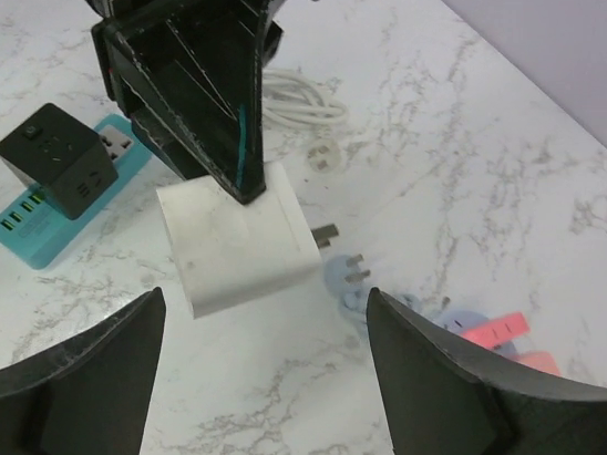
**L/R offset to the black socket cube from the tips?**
left 6.2 inches

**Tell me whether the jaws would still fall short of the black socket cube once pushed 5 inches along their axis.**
yes

